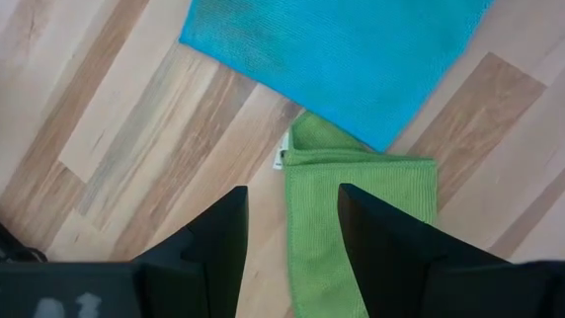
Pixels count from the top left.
| the blue towel located at (345,32) offset left or right | right by 0.055 m |
| the green towel located at (328,160) from gripper fingertips | 0.147 m |
| fingertip plane to the blue towel located at (345,32) | 0.169 m |
| vertical aim offset for the blue towel located at (345,32), gripper frame | up by 0.052 m |
